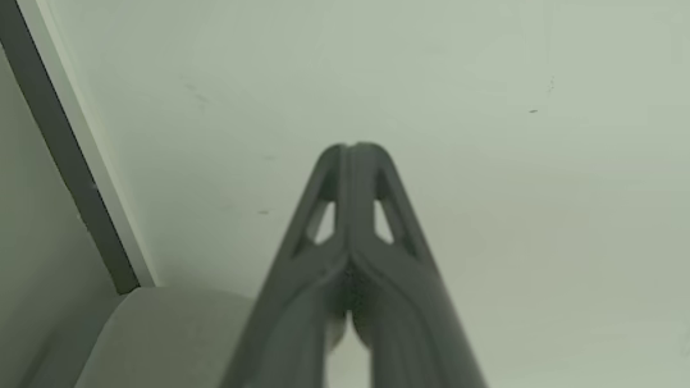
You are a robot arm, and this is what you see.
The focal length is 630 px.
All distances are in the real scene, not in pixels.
1. Any idea how far point [187, 261] is from point [176, 211]?
around 9 cm
2. What distance is point [187, 261] from the camera at?
around 84 cm
3. If I drew a straight line from point [505, 56] to point [242, 178], how long would it be?
around 34 cm
4. Is the separation between point [87, 170] and the camera under 170 cm?
yep
5. Are the camera and point [176, 211] less than 50 cm apart?
nope
6. How much is the distance from point [530, 16] to point [87, 170]?
around 54 cm
7. What's the z-distance of point [5, 302] from the camera?
around 72 cm
